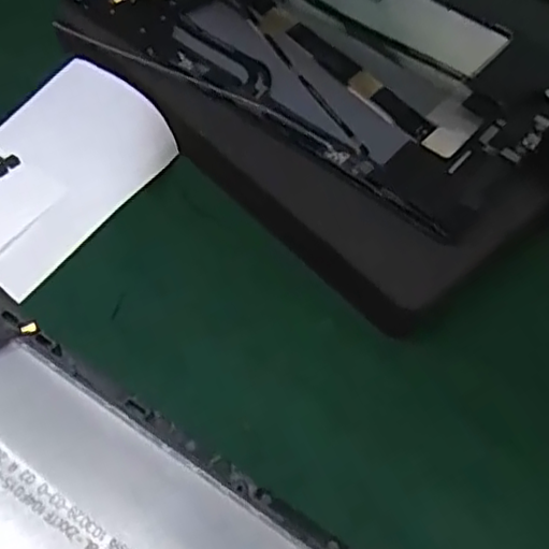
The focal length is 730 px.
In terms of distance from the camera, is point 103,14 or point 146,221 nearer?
point 146,221

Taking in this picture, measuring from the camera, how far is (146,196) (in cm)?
31.8

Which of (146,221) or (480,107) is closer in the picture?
(146,221)

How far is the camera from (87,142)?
31.8 cm

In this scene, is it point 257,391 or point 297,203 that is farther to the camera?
point 297,203

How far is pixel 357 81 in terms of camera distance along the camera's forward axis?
0.354 m

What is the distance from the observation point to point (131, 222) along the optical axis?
0.309 m

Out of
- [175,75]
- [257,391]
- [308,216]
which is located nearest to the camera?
[257,391]

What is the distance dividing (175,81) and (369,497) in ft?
0.681

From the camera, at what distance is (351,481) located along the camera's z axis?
0.826 ft

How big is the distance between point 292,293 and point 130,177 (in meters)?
0.089

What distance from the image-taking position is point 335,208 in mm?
312

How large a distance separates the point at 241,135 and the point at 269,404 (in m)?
0.126

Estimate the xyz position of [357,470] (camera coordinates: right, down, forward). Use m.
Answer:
(0.029, 0.068, 0.255)

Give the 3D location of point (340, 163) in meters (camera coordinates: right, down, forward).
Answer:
(0.029, -0.049, 0.323)

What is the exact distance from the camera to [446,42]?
0.389 metres

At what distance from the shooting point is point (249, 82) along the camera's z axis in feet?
1.145

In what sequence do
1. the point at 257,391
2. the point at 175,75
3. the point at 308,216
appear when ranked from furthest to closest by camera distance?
the point at 175,75 > the point at 308,216 > the point at 257,391

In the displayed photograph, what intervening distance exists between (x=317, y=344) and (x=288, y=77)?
140mm

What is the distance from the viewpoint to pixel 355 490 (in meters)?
0.250

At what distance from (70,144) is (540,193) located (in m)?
0.209

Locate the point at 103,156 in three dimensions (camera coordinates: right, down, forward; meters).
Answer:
(-0.075, -0.052, 0.316)

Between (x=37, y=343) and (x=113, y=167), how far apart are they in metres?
0.150
